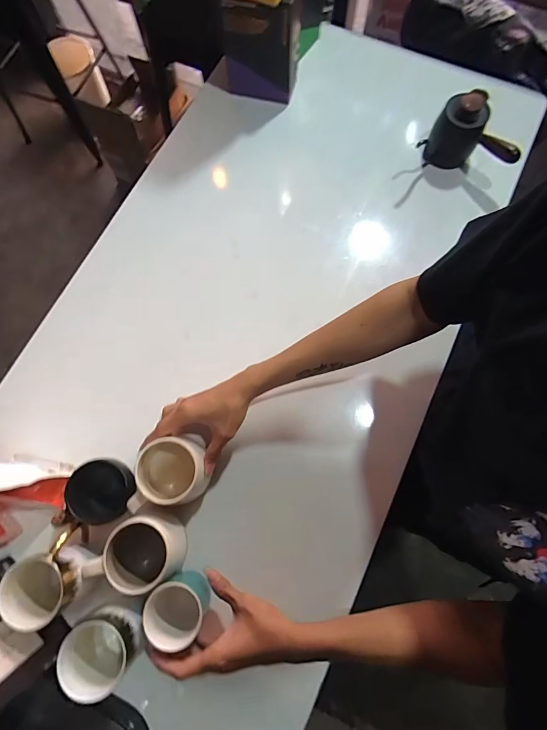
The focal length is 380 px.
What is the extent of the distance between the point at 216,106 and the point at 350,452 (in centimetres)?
62.2

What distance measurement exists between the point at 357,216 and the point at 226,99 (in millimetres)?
320

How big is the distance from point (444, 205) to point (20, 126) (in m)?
1.88

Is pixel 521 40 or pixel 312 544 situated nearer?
pixel 312 544

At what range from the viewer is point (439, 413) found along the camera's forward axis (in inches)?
20.40

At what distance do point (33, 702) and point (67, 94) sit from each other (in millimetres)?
1868

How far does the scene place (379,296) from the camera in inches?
17.37

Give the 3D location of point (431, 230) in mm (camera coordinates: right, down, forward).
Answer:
(254, -216, 607)

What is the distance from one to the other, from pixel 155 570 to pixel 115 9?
7.199 feet

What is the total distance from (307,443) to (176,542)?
0.685 feet

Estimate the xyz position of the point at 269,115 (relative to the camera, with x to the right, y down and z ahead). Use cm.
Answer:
(-0.6, -45.9, 69.6)

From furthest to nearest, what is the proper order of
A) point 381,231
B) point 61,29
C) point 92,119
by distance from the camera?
1. point 61,29
2. point 92,119
3. point 381,231

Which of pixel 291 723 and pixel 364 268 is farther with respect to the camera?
pixel 364 268

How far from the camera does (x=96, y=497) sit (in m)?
0.52

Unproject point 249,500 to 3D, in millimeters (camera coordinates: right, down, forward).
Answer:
(-32, 181, 506)

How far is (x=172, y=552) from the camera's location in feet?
1.47

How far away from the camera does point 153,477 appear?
1.684 feet

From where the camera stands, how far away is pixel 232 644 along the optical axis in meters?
0.40

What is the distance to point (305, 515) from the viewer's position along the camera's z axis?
499 mm

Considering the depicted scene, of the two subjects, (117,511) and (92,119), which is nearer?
(117,511)

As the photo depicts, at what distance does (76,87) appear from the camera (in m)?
1.53

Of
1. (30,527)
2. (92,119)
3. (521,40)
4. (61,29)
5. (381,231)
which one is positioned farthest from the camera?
(61,29)

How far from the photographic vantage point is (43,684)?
1.474ft
